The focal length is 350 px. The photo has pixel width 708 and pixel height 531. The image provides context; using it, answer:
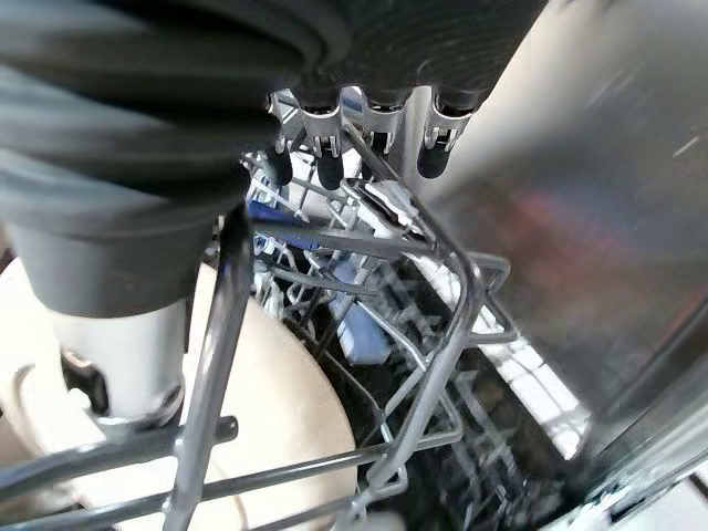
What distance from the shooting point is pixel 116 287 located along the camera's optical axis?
6.3cm

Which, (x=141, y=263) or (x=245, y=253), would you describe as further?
(x=245, y=253)

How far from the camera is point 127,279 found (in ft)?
0.205

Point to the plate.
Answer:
(290, 425)

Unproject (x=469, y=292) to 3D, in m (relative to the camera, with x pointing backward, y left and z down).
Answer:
(-0.133, -0.050, 0.004)

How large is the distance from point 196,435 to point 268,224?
0.067m

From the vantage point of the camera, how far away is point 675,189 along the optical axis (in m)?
0.204

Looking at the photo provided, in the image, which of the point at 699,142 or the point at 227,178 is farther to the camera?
the point at 699,142

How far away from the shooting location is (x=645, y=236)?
0.739ft

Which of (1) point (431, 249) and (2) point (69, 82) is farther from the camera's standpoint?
(1) point (431, 249)

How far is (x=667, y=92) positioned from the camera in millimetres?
192

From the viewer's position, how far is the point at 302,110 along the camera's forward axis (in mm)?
137

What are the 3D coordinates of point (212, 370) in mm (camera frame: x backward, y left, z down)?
(-89, 32, 22)

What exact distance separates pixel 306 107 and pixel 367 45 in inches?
3.07

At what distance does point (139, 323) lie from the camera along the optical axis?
0.071 m

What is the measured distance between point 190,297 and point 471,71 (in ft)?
0.253

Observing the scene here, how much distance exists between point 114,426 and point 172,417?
13 millimetres

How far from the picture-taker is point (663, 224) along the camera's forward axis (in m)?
0.215
